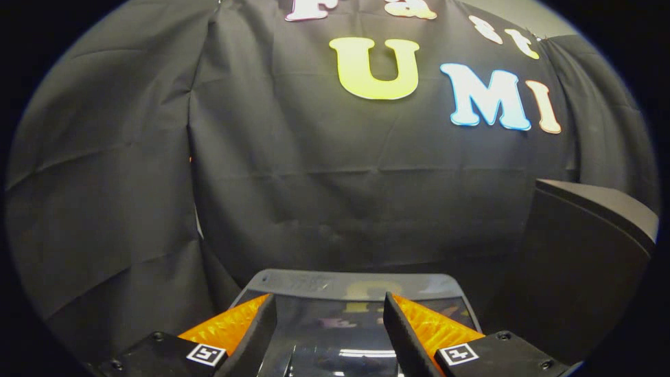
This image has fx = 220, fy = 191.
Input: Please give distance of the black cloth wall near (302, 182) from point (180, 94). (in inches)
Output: Around 20.6 in
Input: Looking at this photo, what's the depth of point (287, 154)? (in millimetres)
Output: Around 660 mm
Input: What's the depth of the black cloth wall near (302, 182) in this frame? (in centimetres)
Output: Around 67.8 cm
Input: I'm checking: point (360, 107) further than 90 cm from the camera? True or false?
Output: False
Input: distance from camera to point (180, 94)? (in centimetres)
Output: Around 51.8 cm
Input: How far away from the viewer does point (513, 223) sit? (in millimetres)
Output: Around 678 mm
